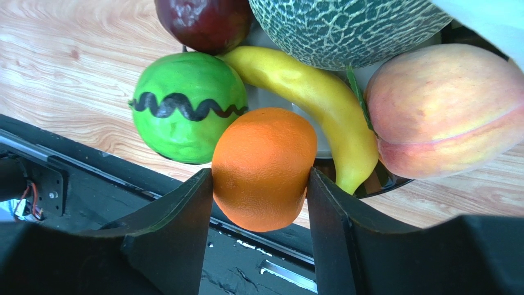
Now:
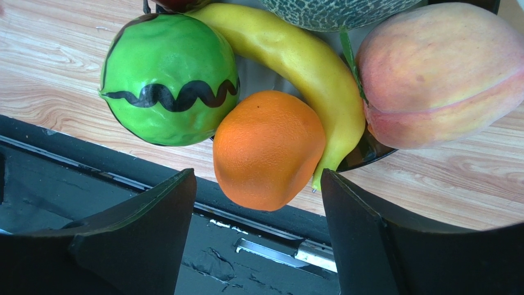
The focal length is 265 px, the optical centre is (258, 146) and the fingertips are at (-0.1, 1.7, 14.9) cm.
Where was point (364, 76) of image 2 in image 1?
[370, 110]
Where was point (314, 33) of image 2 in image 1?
[330, 72]
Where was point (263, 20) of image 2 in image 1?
[282, 60]
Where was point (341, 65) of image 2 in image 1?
[354, 100]
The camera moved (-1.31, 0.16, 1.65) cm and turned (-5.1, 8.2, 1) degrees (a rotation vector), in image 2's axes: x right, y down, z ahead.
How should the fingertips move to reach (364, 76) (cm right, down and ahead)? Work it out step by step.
In image 1: (370, 110)
Lens distortion: small
Corrected for the turn = (370, 110) rotated by (5.1, -8.2, -1) degrees = (328, 86)
Disparity in x = 328 - 364 = -36 px
Pixels from centre = 328 - 258 = 70 px
Depth = (focal length * move right - pixels from centre * move ahead) / disparity = (265 * (-1.31) - 70 * 1.65) / (-36) = (-347.15 - 115.5) / (-36) = -462.65 / (-36) = 12.9 cm
Right of the camera = (x - centre x) * depth / focal length = (364 - 258) * 12.9 / 265 = 5.2 cm
Down from the camera = (y - centre y) * depth / focal length = (76 - 146) * 12.9 / 265 = -3.4 cm
From the fingertips = (right, down, depth) - fingertips = (5.2, -3.4, 12.9) - (-0.1, 1.7, 14.9) = (5.3, -5.1, -2.0) cm
Between the fingers? no
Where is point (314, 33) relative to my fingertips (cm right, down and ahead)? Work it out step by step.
In image 1: (330, 72)
Lens distortion: small
Corrected for the turn = (330, 72) rotated by (5.1, -8.2, -1) degrees = (291, 47)
Disparity in x = 291 - 314 = -23 px
Pixels from centre = 291 - 258 = 33 px
Depth = (focal length * move right - pixels from centre * move ahead) / disparity = (265 * (-1.31) - 33 * 1.65) / (-23) = (-347.15 - 54.45) / (-23) = -401.6 / (-23) = 17.5 cm
Right of the camera = (x - centre x) * depth / focal length = (314 - 258) * 17.5 / 265 = 3.7 cm
Down from the camera = (y - centre y) * depth / focal length = (33 - 146) * 17.5 / 265 = -7.5 cm
From the fingertips = (right, down, depth) - fingertips = (3.7, -7.5, 17.5) - (-0.1, 1.7, 14.9) = (3.8, -9.2, 2.6) cm
Between the fingers? no
